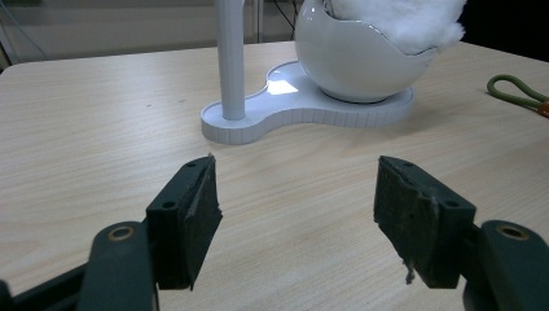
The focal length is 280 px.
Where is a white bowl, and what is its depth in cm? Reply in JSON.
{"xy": [360, 70], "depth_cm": 23.4}
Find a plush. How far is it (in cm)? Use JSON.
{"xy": [418, 23], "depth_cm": 23.9}
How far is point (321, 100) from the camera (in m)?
0.276
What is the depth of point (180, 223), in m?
0.068
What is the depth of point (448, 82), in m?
0.379
